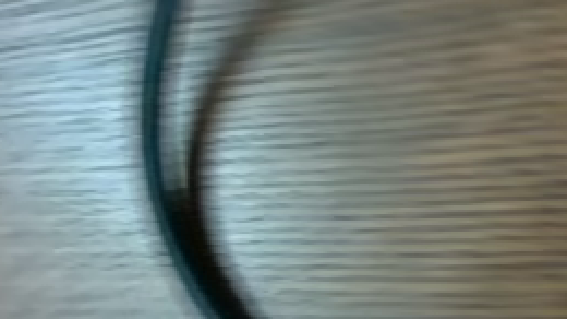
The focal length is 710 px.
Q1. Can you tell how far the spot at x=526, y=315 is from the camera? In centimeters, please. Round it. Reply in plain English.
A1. The camera sees the spot at x=526, y=315 at a depth of 10 centimeters.

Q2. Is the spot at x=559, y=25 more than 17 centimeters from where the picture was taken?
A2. no

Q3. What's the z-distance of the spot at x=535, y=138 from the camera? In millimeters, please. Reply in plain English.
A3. The camera sees the spot at x=535, y=138 at a depth of 100 millimeters.

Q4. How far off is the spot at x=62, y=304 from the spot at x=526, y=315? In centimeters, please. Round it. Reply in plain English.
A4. The Euclidean distance from the spot at x=526, y=315 to the spot at x=62, y=304 measures 9 centimeters.

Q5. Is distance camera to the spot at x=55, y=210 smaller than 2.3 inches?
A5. no

